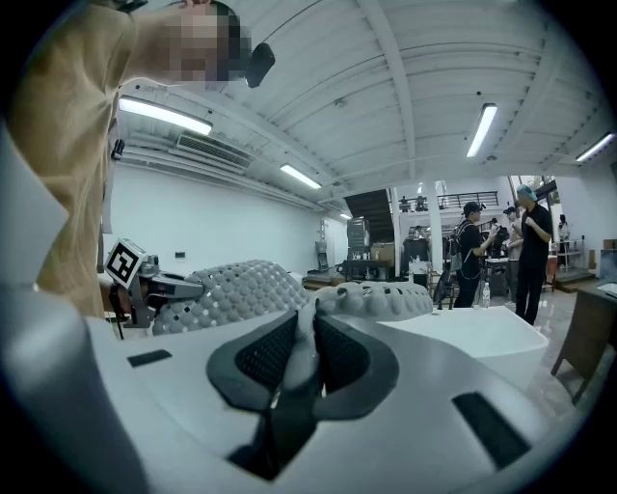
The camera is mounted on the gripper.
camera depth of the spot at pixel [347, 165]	9.1 feet
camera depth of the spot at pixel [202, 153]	5.6 feet
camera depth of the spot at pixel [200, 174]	7.1 feet
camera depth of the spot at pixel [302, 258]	14.9 feet
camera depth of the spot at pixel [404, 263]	10.3 feet
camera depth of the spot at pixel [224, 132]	5.4 feet
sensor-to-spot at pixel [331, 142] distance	6.8 feet
